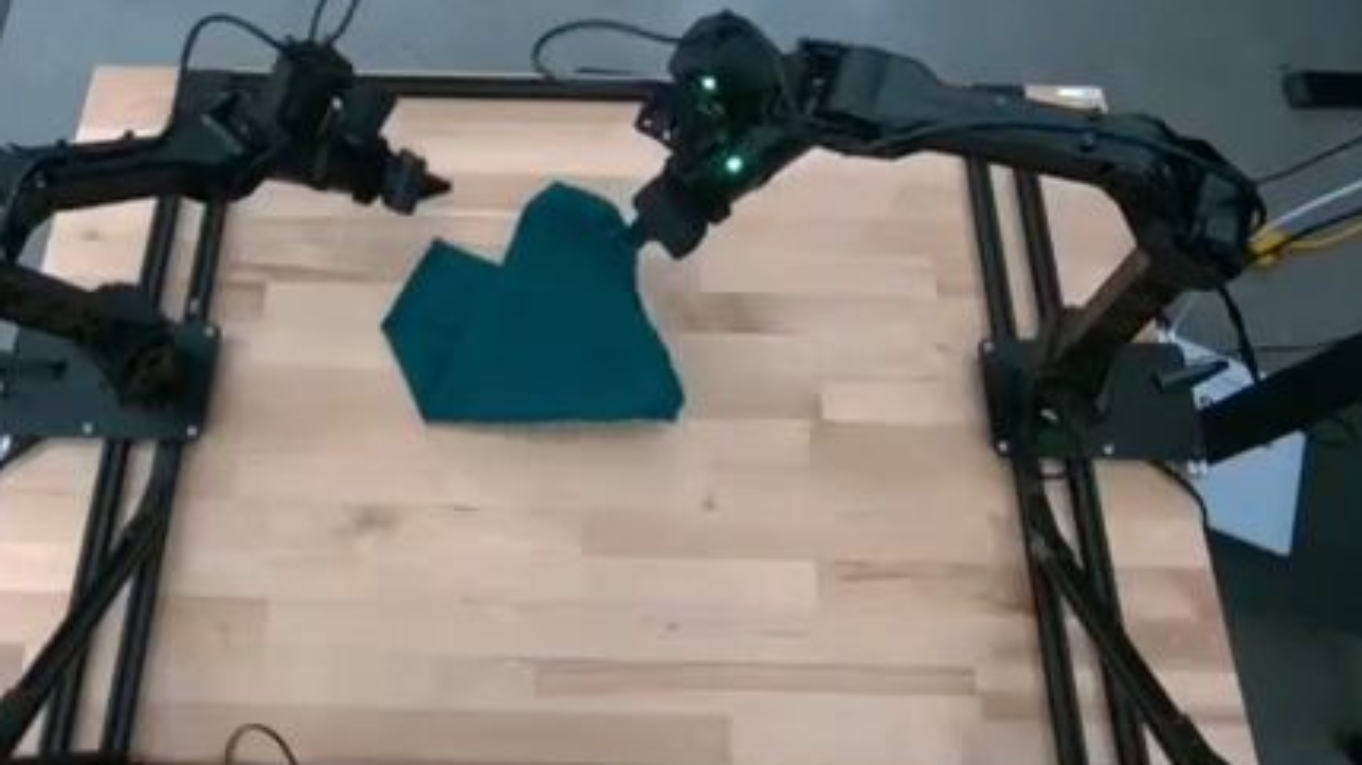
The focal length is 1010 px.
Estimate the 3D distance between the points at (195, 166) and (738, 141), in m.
0.443
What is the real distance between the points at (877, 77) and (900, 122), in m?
0.039
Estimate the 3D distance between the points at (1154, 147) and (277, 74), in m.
0.679
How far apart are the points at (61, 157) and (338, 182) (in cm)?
26.8
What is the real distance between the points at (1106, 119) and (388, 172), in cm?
59.5
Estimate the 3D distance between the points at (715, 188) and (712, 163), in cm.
2.1
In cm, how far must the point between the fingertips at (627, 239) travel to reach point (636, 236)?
1.7
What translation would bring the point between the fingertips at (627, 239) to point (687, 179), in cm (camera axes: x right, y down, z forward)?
4.6, -4.8, -7.1
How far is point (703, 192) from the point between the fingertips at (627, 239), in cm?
10.3
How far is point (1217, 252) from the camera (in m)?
0.681
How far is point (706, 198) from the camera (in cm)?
82.3
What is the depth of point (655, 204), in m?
0.768
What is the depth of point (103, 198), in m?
0.775
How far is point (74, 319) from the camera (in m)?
0.844
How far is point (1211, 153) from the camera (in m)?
0.699
